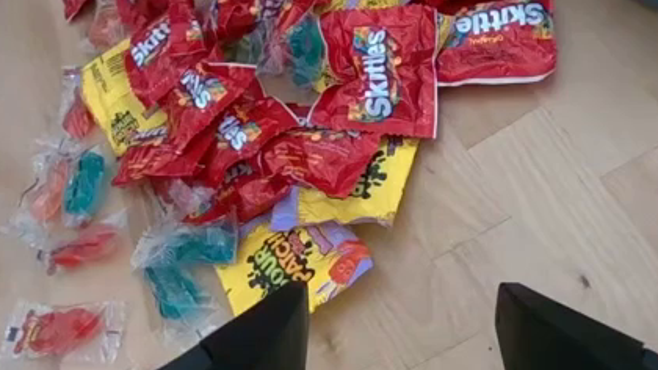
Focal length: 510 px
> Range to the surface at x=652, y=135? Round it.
25 centimetres
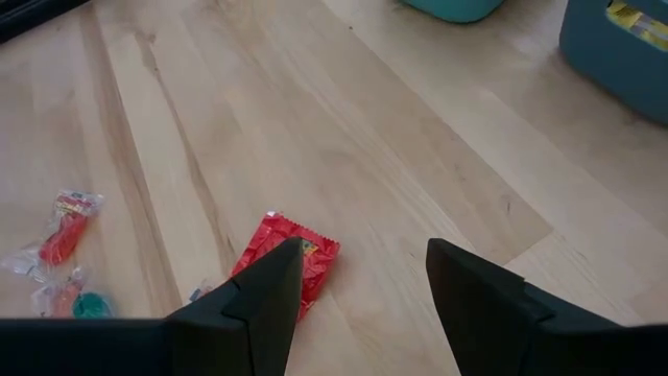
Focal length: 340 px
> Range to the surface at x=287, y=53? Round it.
34 centimetres
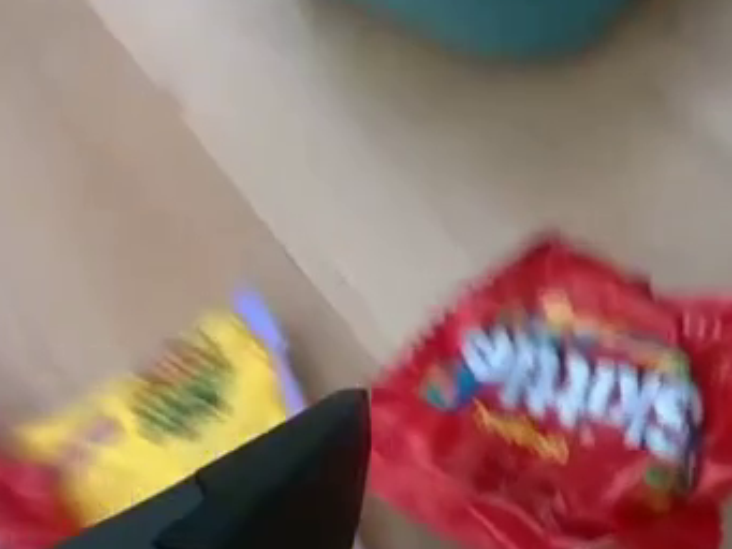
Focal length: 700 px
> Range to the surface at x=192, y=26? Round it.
23 centimetres
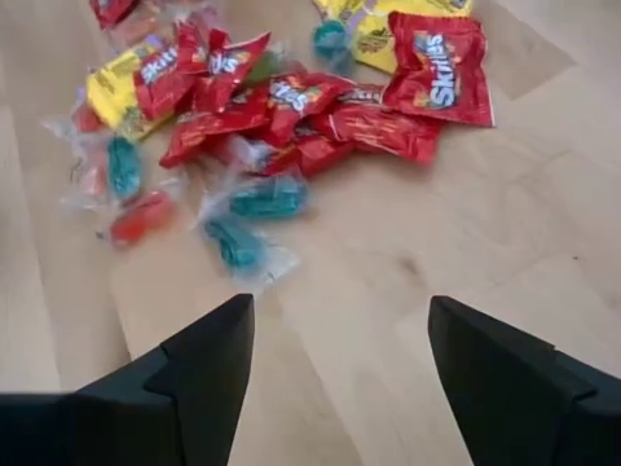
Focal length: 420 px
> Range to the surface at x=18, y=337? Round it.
27 centimetres
